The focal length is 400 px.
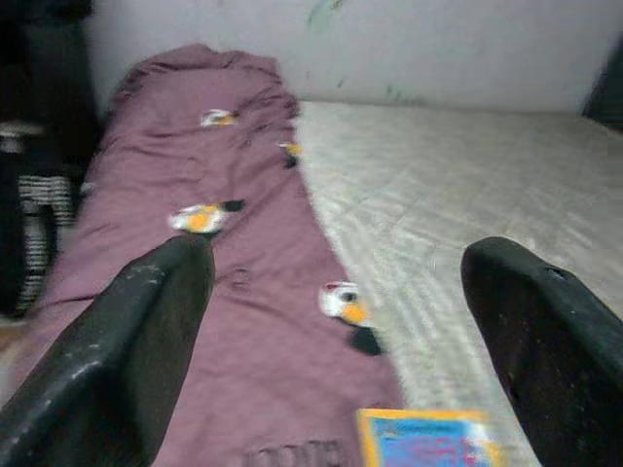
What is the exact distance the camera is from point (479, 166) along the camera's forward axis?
1.091m

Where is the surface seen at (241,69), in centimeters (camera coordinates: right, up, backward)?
(-21.6, 49.2, -118.7)

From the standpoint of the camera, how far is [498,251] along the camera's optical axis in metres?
0.088

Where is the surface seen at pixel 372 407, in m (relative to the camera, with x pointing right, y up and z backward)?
(0.066, -0.196, -0.448)

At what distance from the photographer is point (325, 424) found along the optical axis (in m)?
0.391

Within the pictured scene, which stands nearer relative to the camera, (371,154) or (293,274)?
(293,274)

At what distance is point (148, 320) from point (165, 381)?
0.016m

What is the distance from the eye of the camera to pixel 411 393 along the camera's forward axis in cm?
49.8

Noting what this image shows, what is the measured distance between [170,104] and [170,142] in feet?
0.554

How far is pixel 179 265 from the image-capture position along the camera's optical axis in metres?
0.080

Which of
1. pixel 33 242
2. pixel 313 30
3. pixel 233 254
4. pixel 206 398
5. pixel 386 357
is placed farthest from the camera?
pixel 313 30

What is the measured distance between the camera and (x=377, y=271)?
67.9cm

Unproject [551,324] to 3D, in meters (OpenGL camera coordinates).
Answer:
(0.040, -0.015, -0.067)

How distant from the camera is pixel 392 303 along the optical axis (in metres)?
0.623

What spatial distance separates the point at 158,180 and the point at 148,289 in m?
0.773

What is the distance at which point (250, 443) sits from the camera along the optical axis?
0.368 metres

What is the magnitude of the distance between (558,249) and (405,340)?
1.482 feet

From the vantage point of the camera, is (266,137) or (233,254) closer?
(233,254)

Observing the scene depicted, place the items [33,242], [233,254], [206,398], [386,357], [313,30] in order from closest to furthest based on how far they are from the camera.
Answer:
[206,398]
[386,357]
[233,254]
[33,242]
[313,30]

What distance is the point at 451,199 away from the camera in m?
0.916

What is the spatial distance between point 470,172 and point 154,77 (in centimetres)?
90.4

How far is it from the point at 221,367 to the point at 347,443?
0.169 m

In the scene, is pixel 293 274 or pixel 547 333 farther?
pixel 293 274
